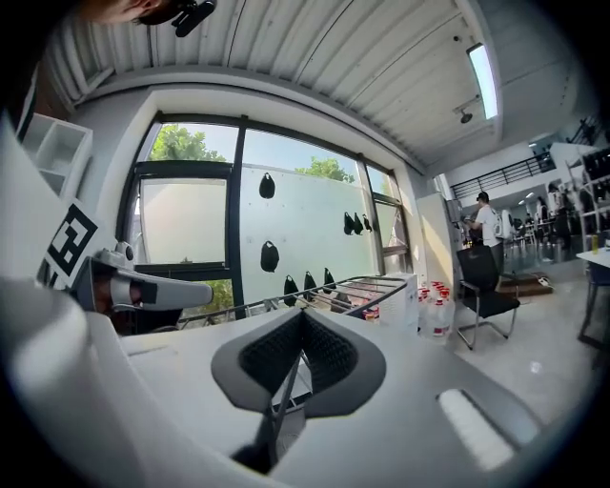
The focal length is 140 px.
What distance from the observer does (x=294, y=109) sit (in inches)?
45.39

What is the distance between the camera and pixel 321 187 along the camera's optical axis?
5.085 feet

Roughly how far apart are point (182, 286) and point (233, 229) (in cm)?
97.0

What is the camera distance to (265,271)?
3.729 feet

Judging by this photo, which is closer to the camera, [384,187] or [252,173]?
[252,173]

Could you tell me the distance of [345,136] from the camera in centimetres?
158.1

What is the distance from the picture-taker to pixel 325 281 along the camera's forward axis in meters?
1.37

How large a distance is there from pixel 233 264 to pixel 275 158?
1.09 meters

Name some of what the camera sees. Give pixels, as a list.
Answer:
- rack (353,286)

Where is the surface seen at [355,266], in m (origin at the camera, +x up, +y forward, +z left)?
(-0.325, 1.601, -0.571)

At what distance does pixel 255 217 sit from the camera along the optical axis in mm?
1169

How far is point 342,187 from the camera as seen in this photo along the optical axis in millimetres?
1708

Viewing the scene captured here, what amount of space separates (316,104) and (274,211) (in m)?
1.24

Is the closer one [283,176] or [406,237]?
[283,176]

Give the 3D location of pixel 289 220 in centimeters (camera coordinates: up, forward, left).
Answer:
(16.2, 130.7, 15.0)

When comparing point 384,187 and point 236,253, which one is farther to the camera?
point 384,187

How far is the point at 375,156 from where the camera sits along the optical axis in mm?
1985

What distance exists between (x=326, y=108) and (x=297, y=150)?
1.886 feet
